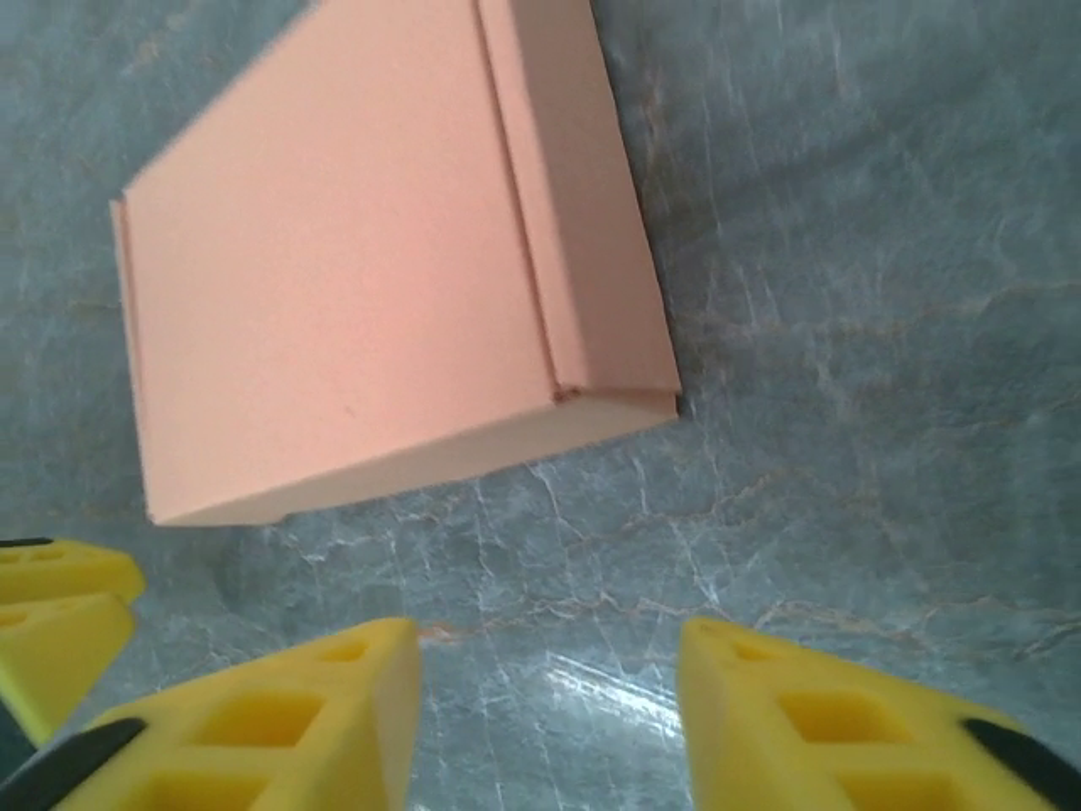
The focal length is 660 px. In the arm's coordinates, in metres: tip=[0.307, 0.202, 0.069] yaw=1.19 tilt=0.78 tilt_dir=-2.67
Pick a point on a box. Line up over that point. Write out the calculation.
Box: pixel (389, 279)
Going straight down, the gripper lands at: (704, 576)
Error right in the image ~ -0.047 m
Error up in the image ~ 0.060 m
Image right, in the arm's axes = (cos(yaw), sin(yaw)) = (cos(1.19), sin(1.19)) = (0.372, 0.928)
Image up, in the arm's axes = (-sin(yaw), cos(yaw)) = (-0.928, 0.372)
Move = error right * image right + error up * image up = -0.047 * (0.372, 0.928) + 0.060 * (-0.928, 0.372) = (-0.073, -0.021) m
Goal = tip + move = (0.307, 0.202) + (-0.073, -0.021) = (0.234, 0.181) m
Length of the move = sqrt((-0.073)**2 + (-0.021)**2) = 0.076 m
Lined up already (within 0.02 m)? 0.076 >= 0.02, so no
